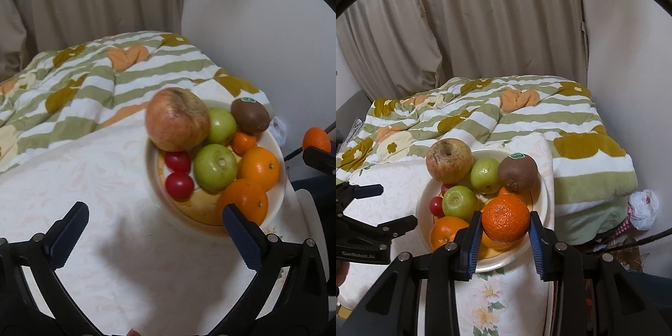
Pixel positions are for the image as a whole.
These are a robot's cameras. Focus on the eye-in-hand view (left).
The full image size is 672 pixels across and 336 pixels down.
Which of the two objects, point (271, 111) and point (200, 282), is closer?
point (200, 282)

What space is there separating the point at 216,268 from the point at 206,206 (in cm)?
8.2

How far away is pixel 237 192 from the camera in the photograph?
0.138m

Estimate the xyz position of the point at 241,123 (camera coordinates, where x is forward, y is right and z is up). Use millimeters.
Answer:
(183, 94, 55)

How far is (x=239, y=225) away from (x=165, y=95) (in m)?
0.124

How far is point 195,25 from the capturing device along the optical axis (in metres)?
0.732

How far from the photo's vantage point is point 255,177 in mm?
161

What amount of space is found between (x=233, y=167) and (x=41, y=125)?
619 millimetres

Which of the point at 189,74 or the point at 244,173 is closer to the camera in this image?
the point at 244,173

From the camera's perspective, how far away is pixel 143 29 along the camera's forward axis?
0.904 m

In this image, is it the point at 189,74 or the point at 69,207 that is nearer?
the point at 69,207

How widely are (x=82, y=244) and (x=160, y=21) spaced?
1.448 metres

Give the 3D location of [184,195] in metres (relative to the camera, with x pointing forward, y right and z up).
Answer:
(0.172, 0.018, -0.030)

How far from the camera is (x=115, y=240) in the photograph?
0.546 feet

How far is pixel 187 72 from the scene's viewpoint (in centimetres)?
57.6

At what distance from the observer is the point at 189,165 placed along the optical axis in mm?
187

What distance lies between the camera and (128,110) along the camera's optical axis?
0.435 meters
